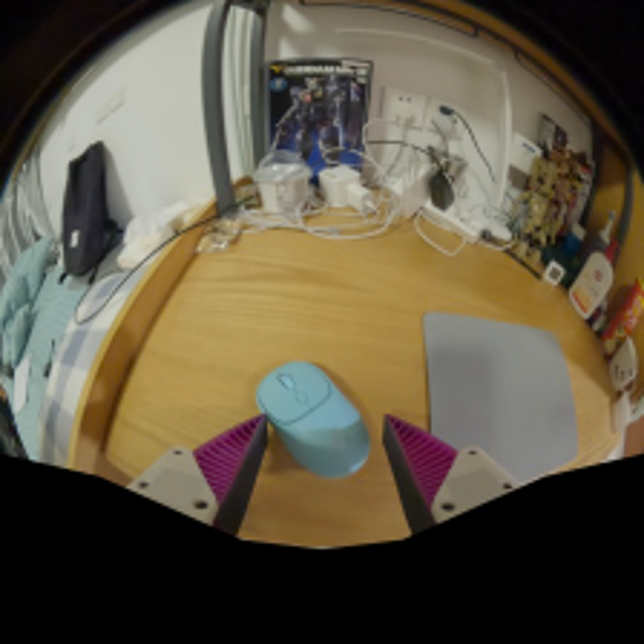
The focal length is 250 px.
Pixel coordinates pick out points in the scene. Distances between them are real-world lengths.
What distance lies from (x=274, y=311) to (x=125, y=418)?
235mm

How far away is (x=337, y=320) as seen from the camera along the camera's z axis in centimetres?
28.6

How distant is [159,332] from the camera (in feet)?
0.887

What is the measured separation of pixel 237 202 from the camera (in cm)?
41.3

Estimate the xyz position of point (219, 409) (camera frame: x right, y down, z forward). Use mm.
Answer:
(-100, 86, 221)

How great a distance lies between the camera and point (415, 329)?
281mm

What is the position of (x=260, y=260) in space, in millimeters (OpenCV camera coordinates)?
(-90, -88, 350)

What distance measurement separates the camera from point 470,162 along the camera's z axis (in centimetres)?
42.4

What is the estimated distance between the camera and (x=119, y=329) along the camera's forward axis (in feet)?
0.751

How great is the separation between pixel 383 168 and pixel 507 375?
0.510m

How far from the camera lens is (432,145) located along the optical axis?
0.421m

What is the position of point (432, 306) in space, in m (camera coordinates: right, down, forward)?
(0.143, -0.020, 0.304)

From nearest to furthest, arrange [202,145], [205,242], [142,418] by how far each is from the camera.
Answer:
[142,418]
[205,242]
[202,145]

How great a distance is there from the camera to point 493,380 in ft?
0.767

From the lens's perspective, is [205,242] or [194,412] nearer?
[194,412]

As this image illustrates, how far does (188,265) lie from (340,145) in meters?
0.368

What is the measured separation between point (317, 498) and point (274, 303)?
22.1cm

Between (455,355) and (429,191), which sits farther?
(429,191)

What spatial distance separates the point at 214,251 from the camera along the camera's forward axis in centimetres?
36.4

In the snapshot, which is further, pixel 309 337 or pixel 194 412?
pixel 309 337

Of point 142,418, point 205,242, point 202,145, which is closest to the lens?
point 142,418

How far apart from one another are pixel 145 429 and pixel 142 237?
499mm

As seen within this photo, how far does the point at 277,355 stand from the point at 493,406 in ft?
0.797
